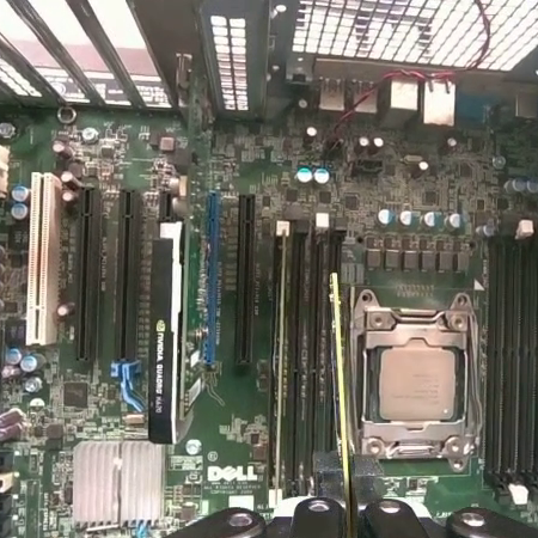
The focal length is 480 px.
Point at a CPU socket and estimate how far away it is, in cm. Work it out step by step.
Position in the image: (414, 355)
Endpoints: (413, 310), (419, 458)
Apparent span = √((419 - 413)² + (458 - 310)²) = 148 px
Actual span ≈ 8.3 cm
Depth = focal length · actual span / apparent span = 480 · 8.3 / 148 = 26.9 cm
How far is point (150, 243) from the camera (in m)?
0.253
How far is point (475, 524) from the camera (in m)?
0.108
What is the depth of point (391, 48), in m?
0.221
